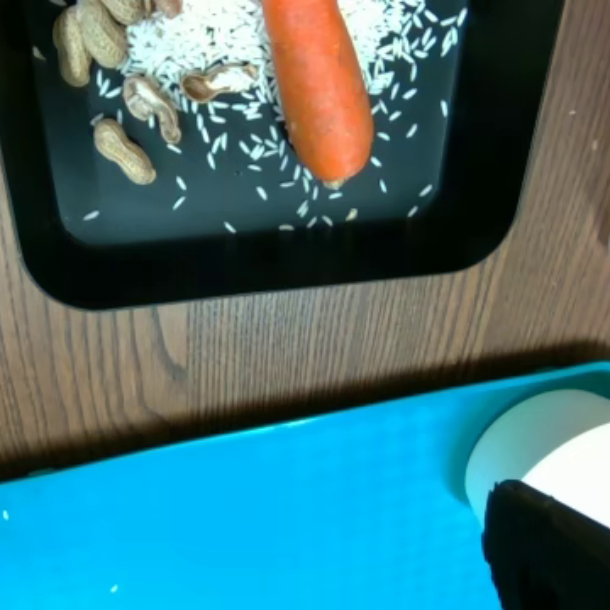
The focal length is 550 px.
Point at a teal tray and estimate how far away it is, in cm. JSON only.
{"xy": [304, 514], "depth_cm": 32.3}
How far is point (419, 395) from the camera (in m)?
0.292
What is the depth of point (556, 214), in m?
0.266
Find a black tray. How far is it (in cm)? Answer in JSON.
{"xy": [153, 255], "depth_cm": 22.9}
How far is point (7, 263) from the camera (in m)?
0.225
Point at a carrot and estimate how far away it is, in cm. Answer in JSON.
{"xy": [319, 75], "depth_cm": 18.7}
